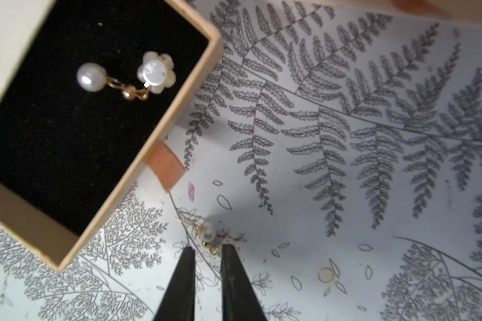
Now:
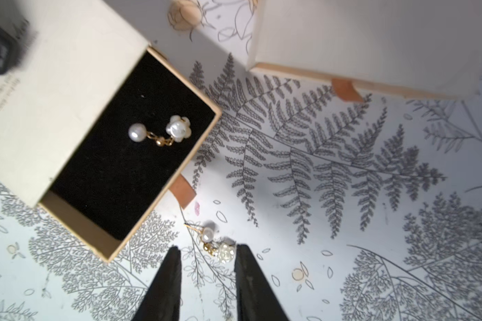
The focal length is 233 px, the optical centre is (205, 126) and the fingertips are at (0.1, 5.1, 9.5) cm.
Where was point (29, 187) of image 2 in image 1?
out of view
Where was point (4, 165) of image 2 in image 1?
out of view
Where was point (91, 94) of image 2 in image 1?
[13, 14]
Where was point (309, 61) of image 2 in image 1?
out of view
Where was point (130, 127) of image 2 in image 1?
[79, 68]
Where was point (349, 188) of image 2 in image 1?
[399, 160]
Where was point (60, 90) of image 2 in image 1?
out of view
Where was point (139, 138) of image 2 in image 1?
[94, 86]
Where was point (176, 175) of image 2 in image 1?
[152, 141]
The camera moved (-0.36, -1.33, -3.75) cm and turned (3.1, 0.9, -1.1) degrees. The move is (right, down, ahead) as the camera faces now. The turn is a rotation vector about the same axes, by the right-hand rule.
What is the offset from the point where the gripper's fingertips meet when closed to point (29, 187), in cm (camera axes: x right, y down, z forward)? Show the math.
Match in image 1: out of view, so can't triangulate
Estimated depth ≈ 10.7 cm
Right of the camera ≈ -8.2 cm
Down from the camera ≈ 2.6 cm
Offset = (right, down, depth) − fingertips = (-8.2, 2.6, 10.7) − (0.1, 5.1, 9.5) = (-8.3, -2.5, 1.2) cm
If I closed now, would that point be between the fingertips? no
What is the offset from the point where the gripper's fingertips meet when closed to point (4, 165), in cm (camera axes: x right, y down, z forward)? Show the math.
Match in image 1: out of view, so can't triangulate
Estimated depth ≈ 10.7 cm
Right of the camera = (x − centre x) × depth / focal length = (4 − 205) × 10.7 / 233 = -9.2 cm
Down from the camera = (y − centre y) × depth / focal length = (165 − 126) × 10.7 / 233 = 1.8 cm
Offset = (right, down, depth) − fingertips = (-9.2, 1.8, 10.7) − (0.1, 5.1, 9.5) = (-9.3, -3.3, 1.2) cm
If I closed now, would that point be between the fingertips? no
